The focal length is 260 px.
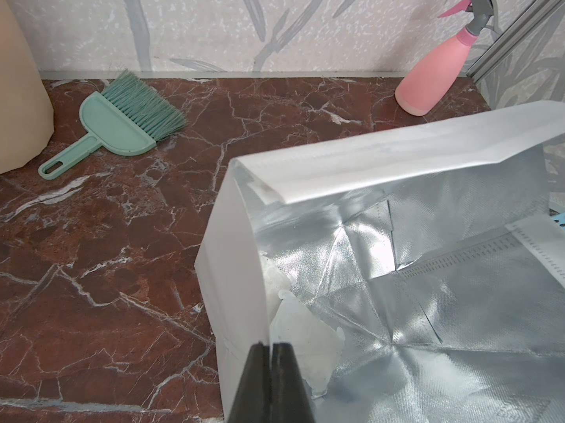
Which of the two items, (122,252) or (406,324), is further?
(406,324)

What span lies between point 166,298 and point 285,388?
286 millimetres

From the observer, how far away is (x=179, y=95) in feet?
1.425

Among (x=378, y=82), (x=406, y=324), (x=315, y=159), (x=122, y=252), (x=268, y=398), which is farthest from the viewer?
(x=378, y=82)

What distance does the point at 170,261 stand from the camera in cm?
33.2

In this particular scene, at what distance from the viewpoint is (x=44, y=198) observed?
320 millimetres

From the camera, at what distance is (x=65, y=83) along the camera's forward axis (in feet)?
1.269

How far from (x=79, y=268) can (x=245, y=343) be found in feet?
0.963

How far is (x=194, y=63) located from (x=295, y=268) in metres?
0.392

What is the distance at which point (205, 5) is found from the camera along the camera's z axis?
402mm

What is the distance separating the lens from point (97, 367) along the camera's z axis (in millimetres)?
273

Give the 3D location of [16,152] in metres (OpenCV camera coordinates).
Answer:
(-0.319, -0.066, 0.302)

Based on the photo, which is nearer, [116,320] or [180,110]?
[116,320]

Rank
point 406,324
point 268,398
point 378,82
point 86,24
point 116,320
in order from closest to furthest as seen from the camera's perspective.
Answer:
point 268,398
point 116,320
point 406,324
point 86,24
point 378,82

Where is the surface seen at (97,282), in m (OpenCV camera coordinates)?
(-0.218, 0.078, 0.302)

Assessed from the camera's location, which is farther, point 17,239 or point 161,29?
point 161,29

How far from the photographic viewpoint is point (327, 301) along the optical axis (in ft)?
1.148

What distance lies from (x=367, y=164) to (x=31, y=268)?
0.376 meters

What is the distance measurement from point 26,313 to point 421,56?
839mm

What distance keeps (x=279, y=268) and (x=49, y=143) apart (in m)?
0.351

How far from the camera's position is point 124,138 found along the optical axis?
37.2cm

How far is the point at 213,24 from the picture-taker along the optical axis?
43.0 cm

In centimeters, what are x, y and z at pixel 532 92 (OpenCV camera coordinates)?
(59.0, -26.6, 64.6)
